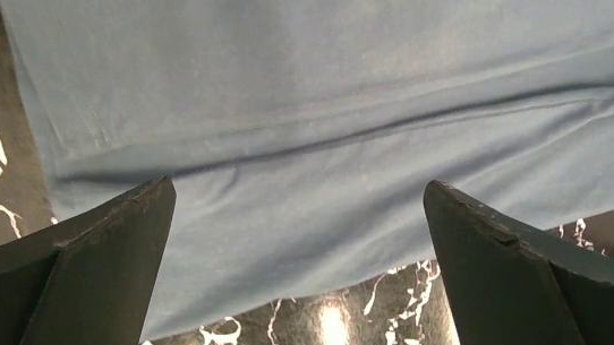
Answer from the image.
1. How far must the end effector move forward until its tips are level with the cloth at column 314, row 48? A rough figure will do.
5 inches
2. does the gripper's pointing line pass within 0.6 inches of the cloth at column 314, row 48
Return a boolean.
False
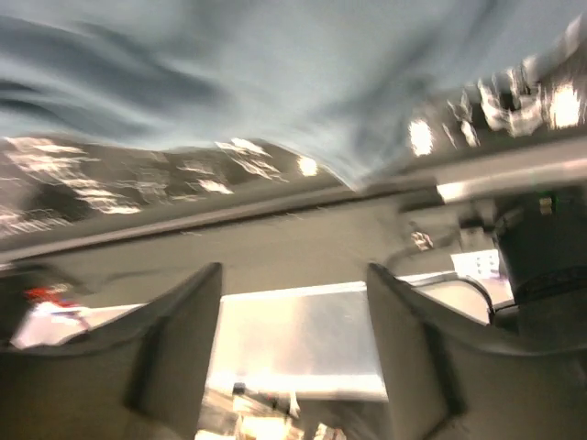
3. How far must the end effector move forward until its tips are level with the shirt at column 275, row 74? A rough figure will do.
4 inches
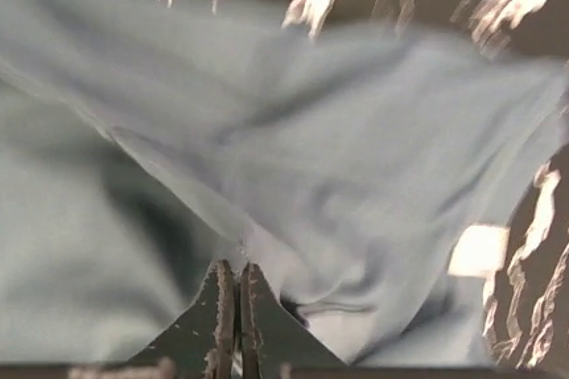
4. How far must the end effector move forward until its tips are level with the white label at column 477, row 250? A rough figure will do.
4 inches
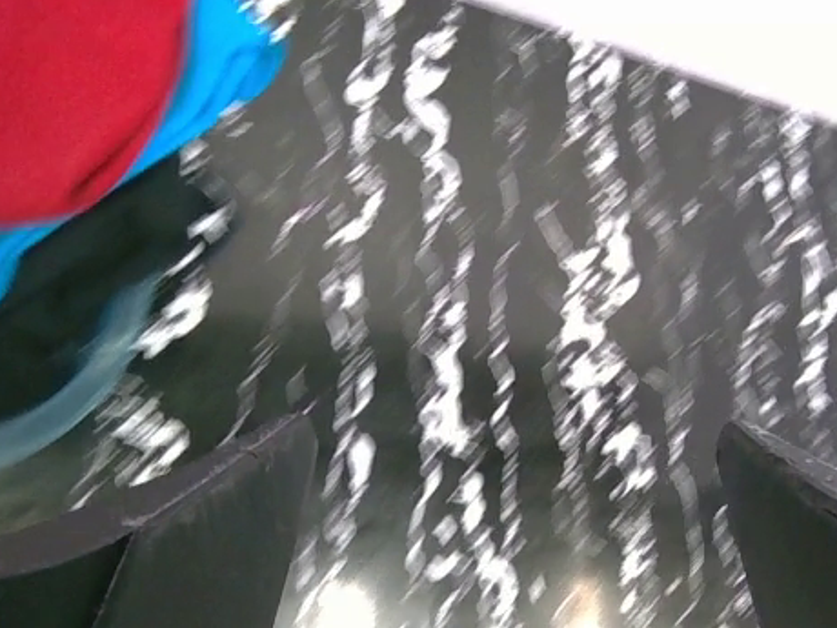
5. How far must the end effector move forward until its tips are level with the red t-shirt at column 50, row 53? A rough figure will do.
7 inches
